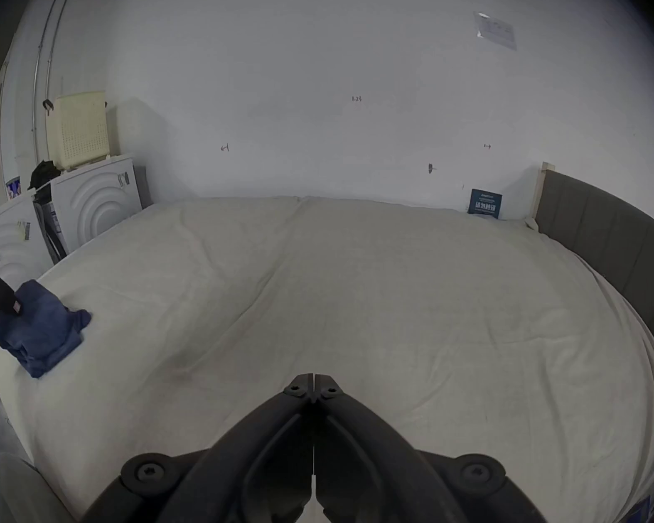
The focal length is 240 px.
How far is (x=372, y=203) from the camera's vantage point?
0.97 meters

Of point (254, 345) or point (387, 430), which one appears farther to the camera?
point (254, 345)

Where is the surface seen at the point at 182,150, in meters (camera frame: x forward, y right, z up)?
(1.060, -0.790, 0.636)

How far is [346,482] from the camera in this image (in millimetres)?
59

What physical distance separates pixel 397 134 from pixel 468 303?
0.82m

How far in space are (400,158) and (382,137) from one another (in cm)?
12.4

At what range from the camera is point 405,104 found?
2.770 feet

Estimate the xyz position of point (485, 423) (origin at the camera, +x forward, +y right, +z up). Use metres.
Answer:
(0.199, 0.198, -0.191)

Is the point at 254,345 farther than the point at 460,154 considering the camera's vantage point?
No

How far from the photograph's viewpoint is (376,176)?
1.01 m

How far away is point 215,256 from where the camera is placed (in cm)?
52.0

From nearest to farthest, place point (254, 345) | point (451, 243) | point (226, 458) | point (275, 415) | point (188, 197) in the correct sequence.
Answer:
point (226, 458), point (275, 415), point (254, 345), point (451, 243), point (188, 197)

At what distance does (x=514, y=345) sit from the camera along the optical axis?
11.63 inches

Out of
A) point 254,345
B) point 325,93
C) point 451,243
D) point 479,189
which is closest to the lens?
point 254,345

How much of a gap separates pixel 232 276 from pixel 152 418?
306mm

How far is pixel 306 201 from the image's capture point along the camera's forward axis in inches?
37.55

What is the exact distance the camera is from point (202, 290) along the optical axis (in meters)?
0.41

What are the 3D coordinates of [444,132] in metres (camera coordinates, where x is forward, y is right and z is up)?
(0.871, 0.523, 0.576)

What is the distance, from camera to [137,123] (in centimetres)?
98.5

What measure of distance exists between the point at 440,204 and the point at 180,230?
1.09 metres

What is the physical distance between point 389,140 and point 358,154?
152mm

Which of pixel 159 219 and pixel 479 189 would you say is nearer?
pixel 159 219

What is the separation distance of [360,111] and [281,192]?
1.740 ft
